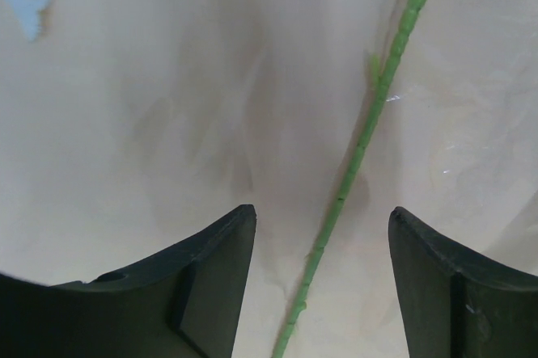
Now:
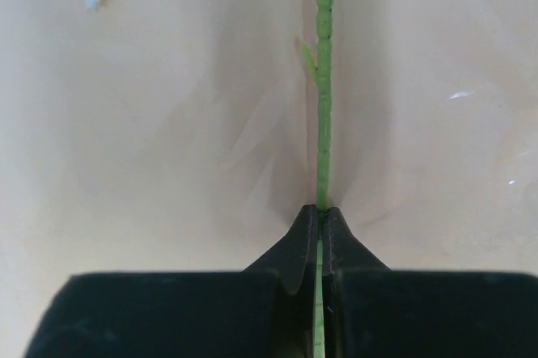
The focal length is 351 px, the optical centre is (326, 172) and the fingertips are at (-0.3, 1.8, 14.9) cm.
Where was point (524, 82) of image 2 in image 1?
[446, 85]
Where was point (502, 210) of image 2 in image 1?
[440, 197]
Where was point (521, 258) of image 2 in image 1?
[460, 238]
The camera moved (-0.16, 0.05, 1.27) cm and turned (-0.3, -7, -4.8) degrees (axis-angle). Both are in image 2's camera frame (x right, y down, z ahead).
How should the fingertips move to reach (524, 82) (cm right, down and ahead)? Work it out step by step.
Same point in image 1: (446, 85)
Lens distortion: small, but there's too little parallax to triangulate reliably
Estimated depth: about 13.3 cm
Right of the camera = (x - centre x) * depth / focal length = (524 - 326) * 13.3 / 351 = 7.5 cm
Down from the camera = (y - centre y) * depth / focal length = (82 - 172) * 13.3 / 351 = -3.4 cm
Offset = (right, down, depth) - fingertips = (7.5, -3.4, 13.3) - (-0.3, 1.8, 14.9) = (7.8, -5.2, -1.6) cm
Is that point where the fingertips would close? no
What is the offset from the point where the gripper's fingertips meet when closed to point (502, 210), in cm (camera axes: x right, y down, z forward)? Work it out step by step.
Same point in image 1: (440, 197)
Lens distortion: small, but there's too little parallax to triangulate reliably
Estimated depth: about 15.2 cm
Right of the camera = (x - centre x) * depth / focal length = (502 - 326) * 15.2 / 351 = 7.6 cm
Down from the camera = (y - centre y) * depth / focal length = (210 - 172) * 15.2 / 351 = 1.6 cm
Offset = (right, down, depth) - fingertips = (7.6, 1.6, 15.2) - (-0.3, 1.8, 14.9) = (7.9, -0.2, 0.3) cm
Is that point where the fingertips would close? no
